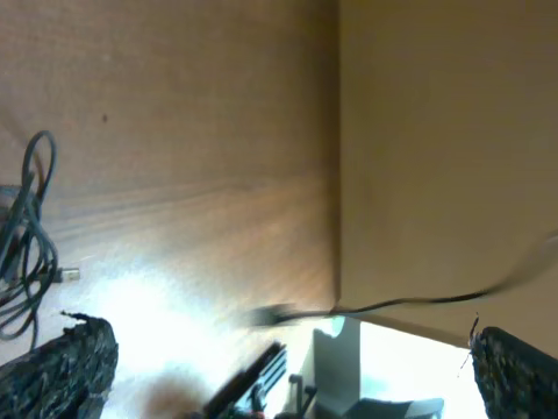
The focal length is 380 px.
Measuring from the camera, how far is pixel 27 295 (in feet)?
1.124

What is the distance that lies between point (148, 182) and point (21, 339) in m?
0.194

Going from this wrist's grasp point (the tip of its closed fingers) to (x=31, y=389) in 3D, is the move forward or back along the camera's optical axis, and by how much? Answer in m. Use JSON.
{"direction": "back", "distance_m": 0.027}

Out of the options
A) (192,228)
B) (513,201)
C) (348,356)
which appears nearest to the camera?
(192,228)

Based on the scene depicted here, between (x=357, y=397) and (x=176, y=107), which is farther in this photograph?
(x=357, y=397)

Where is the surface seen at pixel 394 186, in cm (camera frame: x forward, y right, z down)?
(89.6, 28.0, -5.5)

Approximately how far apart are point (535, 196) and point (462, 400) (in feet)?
7.169

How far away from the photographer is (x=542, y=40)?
0.694 metres

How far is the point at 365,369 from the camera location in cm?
280.2

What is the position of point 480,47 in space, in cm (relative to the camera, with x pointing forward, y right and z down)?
(75.3, 41.9, -33.7)

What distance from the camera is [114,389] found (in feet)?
1.403

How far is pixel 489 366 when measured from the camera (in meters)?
0.088

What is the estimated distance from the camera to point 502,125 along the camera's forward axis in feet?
2.456

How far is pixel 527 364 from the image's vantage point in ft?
0.242

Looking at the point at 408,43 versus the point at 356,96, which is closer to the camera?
the point at 408,43

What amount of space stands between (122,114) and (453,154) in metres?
0.681

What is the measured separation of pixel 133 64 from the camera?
1.369 ft

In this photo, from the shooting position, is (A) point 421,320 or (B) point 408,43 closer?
(B) point 408,43

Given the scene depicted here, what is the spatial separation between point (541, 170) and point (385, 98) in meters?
0.365

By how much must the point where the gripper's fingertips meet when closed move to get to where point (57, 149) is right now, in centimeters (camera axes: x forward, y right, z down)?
(26.1, -20.7, -8.9)

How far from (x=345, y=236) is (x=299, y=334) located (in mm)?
291

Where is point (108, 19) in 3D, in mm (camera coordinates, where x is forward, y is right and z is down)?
(390, -171, -192)

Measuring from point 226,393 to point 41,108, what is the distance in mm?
485

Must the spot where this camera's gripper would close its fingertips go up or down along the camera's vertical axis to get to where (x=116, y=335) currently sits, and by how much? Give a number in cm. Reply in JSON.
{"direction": "down", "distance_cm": 10.5}

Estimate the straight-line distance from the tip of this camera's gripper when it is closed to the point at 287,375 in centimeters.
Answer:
73.6

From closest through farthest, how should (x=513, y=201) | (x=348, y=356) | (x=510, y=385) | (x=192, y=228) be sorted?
(x=510, y=385) → (x=192, y=228) → (x=513, y=201) → (x=348, y=356)

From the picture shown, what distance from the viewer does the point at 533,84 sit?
2.330ft
